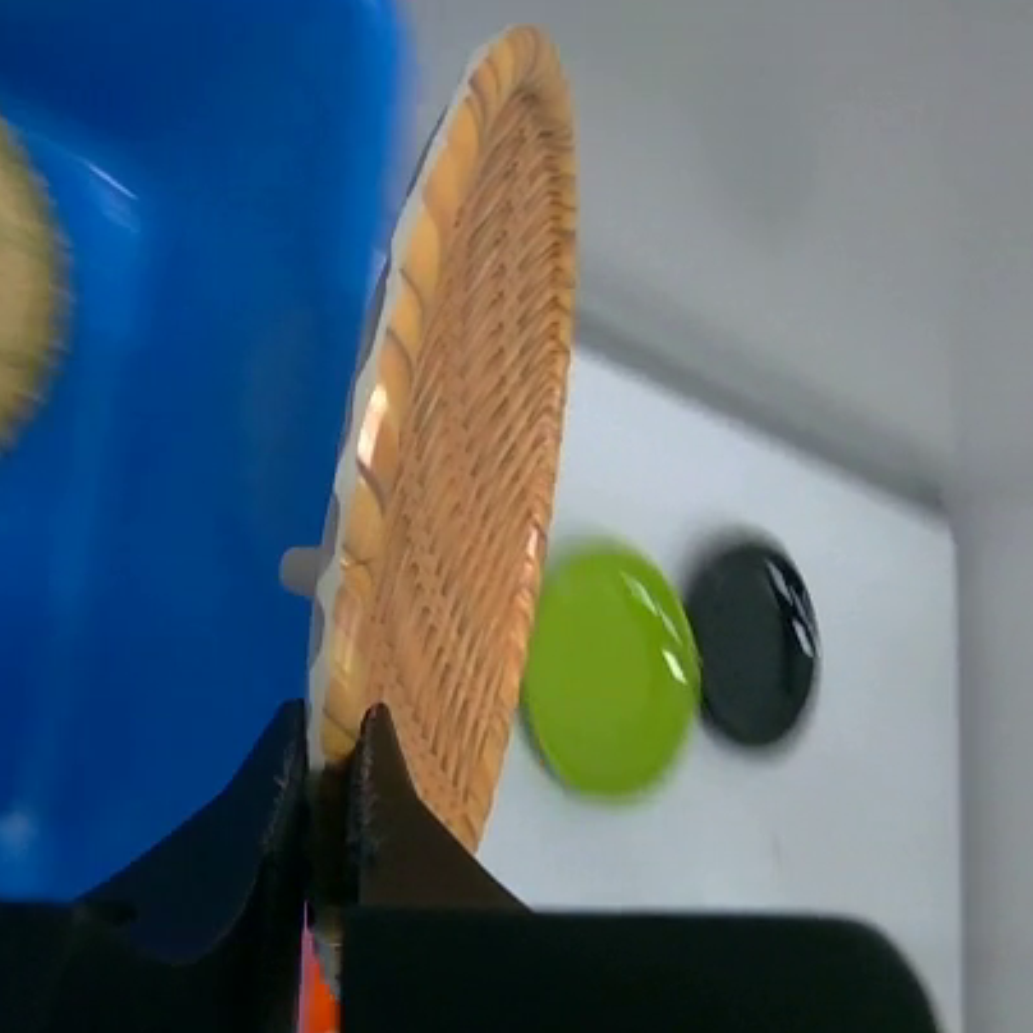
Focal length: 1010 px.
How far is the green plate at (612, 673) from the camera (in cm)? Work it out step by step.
True span ~ 14.2 cm
Opposite edges: (594, 790), (634, 553)
Apparent span = sqrt((634 - 594)**2 + (790 - 553)**2) = 240 px
Depth = focal length * true span / apparent span = 1010 * 14.2 / 240 = 59.8 cm
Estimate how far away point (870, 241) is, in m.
0.510
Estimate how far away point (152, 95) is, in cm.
38.5
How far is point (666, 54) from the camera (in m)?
0.393
